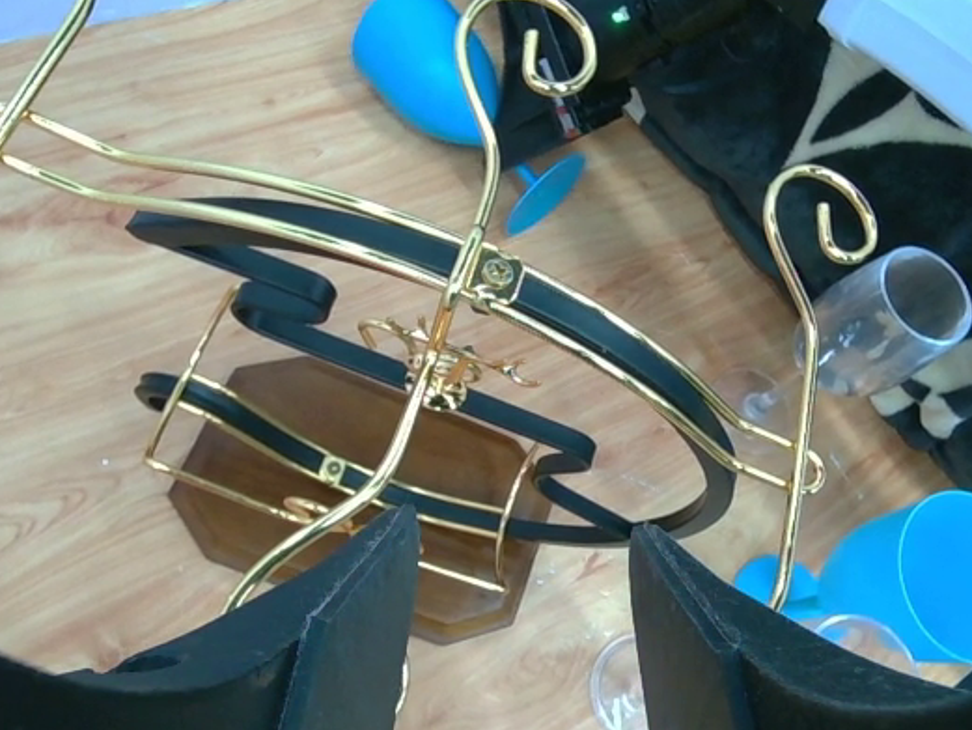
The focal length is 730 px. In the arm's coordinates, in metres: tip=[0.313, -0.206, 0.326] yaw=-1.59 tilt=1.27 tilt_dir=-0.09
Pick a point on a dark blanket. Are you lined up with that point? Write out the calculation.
Dark blanket: at (765, 98)
Spot straight below the gripper: (404, 663)
Offset right in the picture ≈ 0.194 m
Offset up in the picture ≈ 0.348 m
Picture right, in the arm's axes = (cos(yaw), sin(yaw)) = (cos(-1.59), sin(-1.59)) = (-0.019, -1.000)
Picture up, in the arm's axes = (-sin(yaw), cos(yaw)) = (1.000, -0.019)
Move = offset right × picture right + offset up × picture up = 0.194 × (-0.019, -1.000) + 0.348 × (1.000, -0.019) = (0.344, -0.201) m
Target = tip + move = (0.313, -0.206) + (0.344, -0.201) = (0.657, -0.407) m
Distance to move = √(0.344² + (-0.201)²) = 0.398 m
Lined up (within 0.02 m)? 0.398 ≥ 0.02, so no
